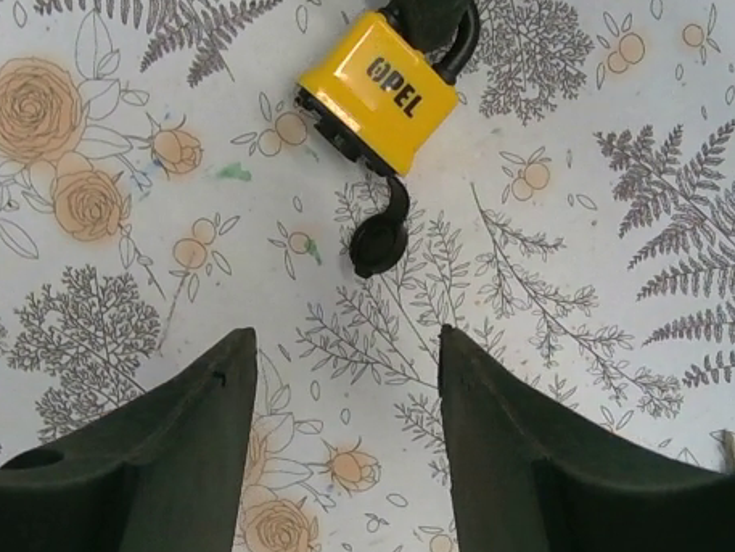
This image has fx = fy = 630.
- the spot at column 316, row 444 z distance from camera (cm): 25
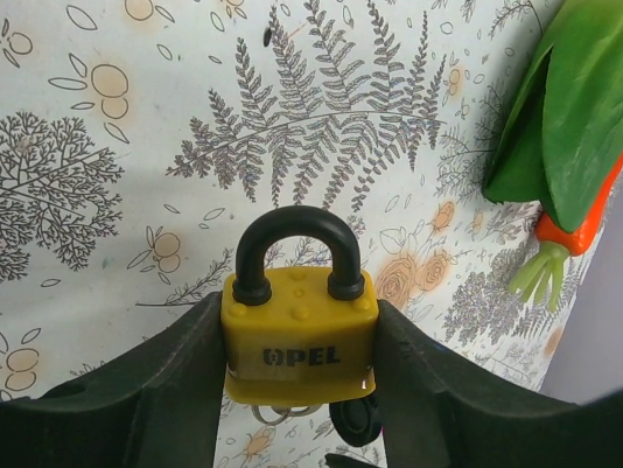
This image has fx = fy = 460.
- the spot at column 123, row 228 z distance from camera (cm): 16
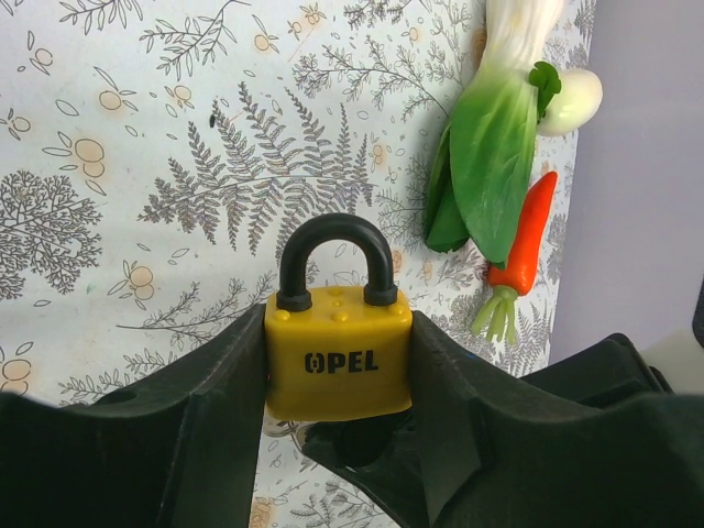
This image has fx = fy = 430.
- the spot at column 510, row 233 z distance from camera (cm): 33
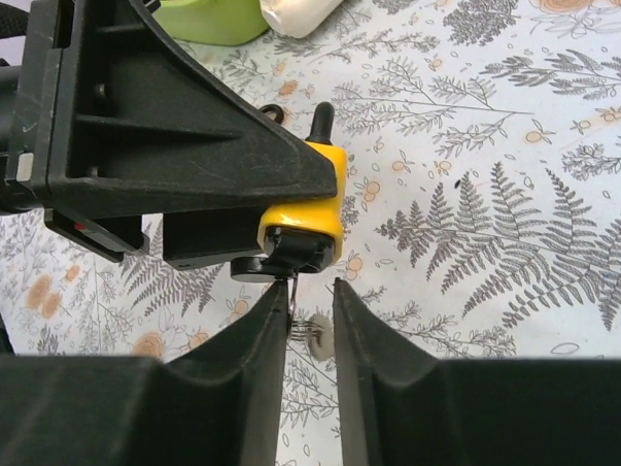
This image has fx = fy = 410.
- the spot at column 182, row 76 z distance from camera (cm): 14
